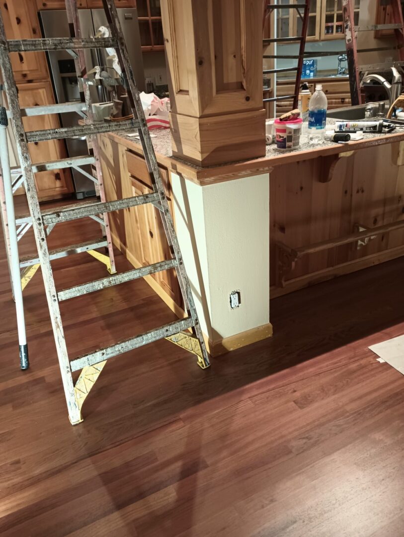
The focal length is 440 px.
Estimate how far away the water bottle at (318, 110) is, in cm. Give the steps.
Edge pixels: (319, 83), (316, 144)
True size ≈ 28.7 cm
Apparent size = √((319 − 316)² + (144 − 83)²) = 61 px
Depth = focal length × true size / apparent size = 440 × 28.7 / 61 = 207.0 cm
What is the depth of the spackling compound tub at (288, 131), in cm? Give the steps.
Edge pixels: (288, 120), (288, 149)
True size ≈ 12.5 cm
Apparent size = 149 − 120 = 29 px
Depth = focal length × true size / apparent size = 440 × 12.5 / 29 = 189.7 cm
